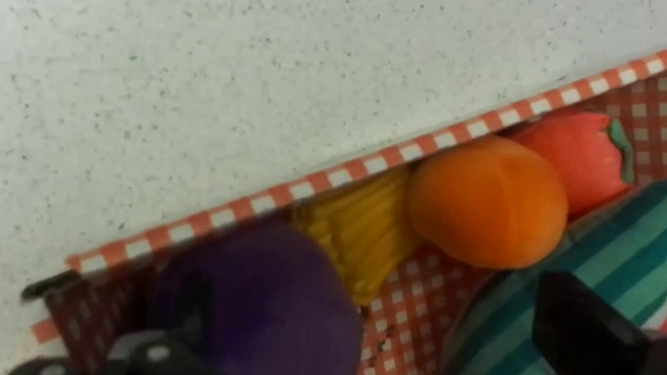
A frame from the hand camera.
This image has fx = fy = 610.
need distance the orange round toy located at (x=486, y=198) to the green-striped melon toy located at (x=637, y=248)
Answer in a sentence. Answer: From the orange round toy located at (x=486, y=198) to the green-striped melon toy located at (x=637, y=248) it is 5.5 cm.
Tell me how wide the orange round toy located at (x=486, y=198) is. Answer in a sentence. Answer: The real width of the orange round toy located at (x=486, y=198) is roughly 5.5 cm.
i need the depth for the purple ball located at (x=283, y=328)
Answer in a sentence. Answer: Along the camera's viewing axis, the purple ball located at (x=283, y=328) is 18.0 cm out.
